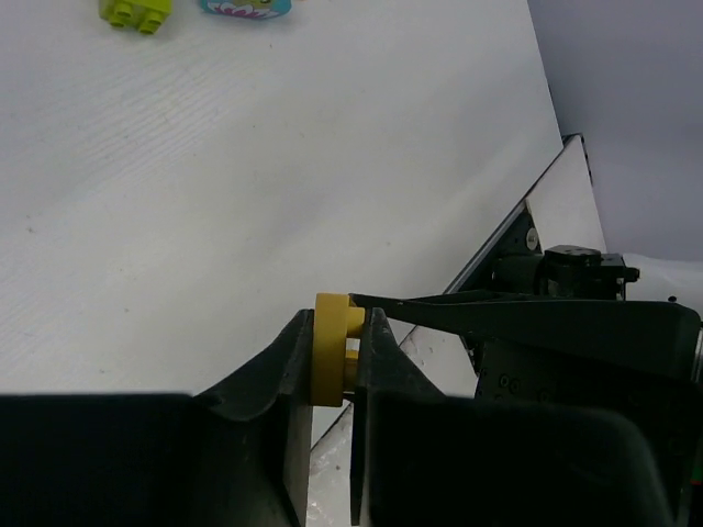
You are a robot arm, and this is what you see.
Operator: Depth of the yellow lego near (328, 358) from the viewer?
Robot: 12.2 cm.
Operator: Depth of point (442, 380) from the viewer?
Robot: 47.8 cm.
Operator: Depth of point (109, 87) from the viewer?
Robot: 25.2 cm.
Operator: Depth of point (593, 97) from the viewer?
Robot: 60.1 cm.
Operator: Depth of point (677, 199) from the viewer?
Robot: 61.9 cm.
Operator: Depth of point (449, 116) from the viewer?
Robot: 45.4 cm.
